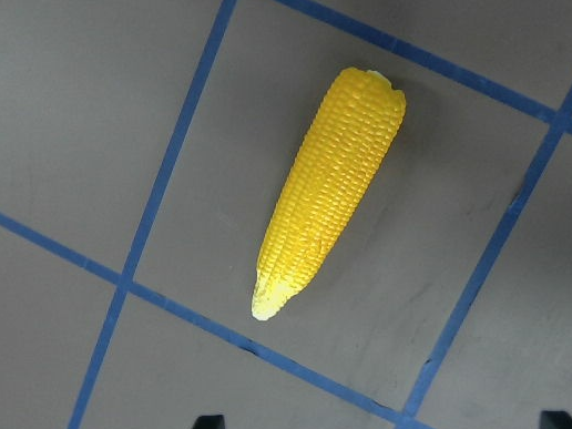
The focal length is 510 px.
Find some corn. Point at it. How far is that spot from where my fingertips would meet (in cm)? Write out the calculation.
Where the fingertips would meet: at (377, 425), depth ≈ 16.0 cm
Corn: at (350, 134), depth ≈ 31.3 cm
Ahead = object depth − fingertip depth = 31.3 − 16.0 = 15.3 cm
Right of the fingertips ≈ -0.5 cm
Down from the fingertips ≈ -12.2 cm
Distance = √(ahead² + right² + down²) = √(15.3² + (-0.5)² + (-12.2)²) = 19.6 cm
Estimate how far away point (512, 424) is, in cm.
37.2
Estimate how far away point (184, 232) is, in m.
0.385
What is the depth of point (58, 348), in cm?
41.6
